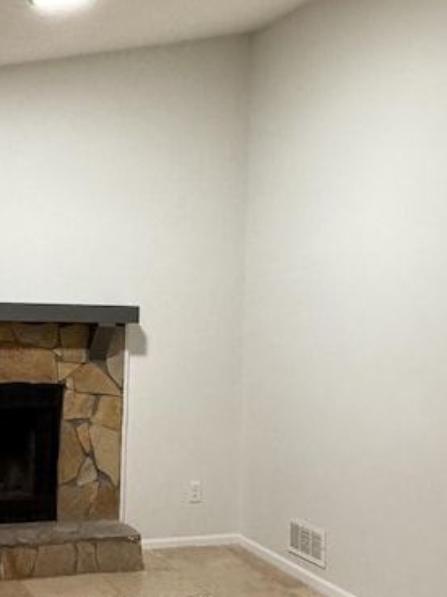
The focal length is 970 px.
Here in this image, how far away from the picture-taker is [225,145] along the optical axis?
5.19 m

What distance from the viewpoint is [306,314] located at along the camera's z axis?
4.63 meters

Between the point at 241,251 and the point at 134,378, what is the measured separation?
904 millimetres

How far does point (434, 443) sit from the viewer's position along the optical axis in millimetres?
3714

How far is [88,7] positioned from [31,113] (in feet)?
3.67

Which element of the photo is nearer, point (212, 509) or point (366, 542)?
point (366, 542)

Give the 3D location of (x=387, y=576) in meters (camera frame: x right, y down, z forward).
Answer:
(0.65, 1.10, 3.96)

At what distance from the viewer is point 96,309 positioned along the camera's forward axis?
4805 mm

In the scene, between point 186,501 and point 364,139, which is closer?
point 364,139

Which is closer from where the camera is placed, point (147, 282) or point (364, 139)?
point (364, 139)

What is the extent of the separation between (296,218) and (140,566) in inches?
71.7

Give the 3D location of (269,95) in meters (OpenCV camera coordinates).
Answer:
(0.23, -1.06, 5.03)

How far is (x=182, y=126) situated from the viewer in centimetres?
509

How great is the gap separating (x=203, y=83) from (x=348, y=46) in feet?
3.44

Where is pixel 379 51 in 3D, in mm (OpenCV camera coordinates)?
(655, -1046, 4112)

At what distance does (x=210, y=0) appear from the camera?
420 cm

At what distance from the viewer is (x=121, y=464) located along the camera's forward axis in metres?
4.97

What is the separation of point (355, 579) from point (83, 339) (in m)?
1.77

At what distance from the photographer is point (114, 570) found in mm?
4522

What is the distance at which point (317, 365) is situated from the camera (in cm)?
452

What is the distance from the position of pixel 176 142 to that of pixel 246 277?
816 millimetres
